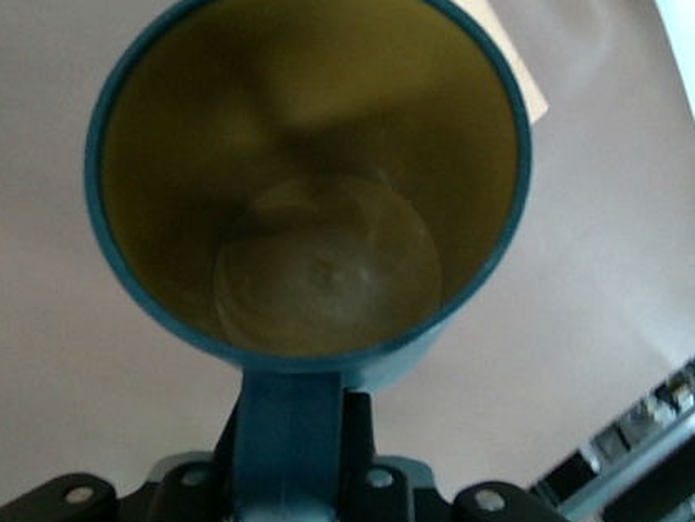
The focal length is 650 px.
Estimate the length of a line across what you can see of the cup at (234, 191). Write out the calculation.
Actual size ≈ 7.3 cm
Edges: (98, 106), (444, 323)
Apparent size = sqrt((444 - 98)^2 + (323 - 106)^2) = 408 px
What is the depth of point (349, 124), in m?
0.174
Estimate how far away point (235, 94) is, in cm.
15.2
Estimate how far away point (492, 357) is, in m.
1.037
